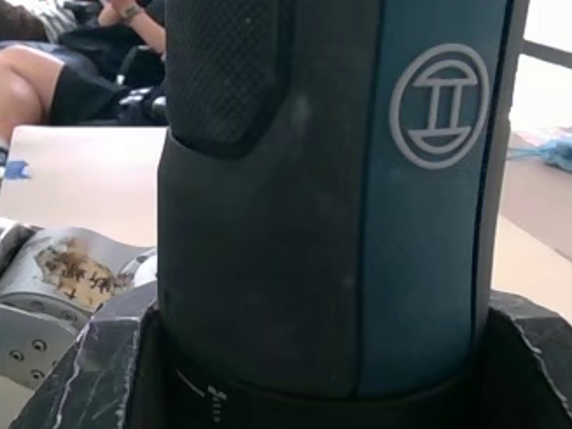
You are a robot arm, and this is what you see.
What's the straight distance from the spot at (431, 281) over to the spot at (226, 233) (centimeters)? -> 2.1 centimeters
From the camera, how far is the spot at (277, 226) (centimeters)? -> 6.5 centimeters
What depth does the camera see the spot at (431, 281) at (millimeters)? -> 68 millimeters
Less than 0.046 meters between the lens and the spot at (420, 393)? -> nope
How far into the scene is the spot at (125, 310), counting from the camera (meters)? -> 0.082 meters
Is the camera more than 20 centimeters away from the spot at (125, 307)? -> nope
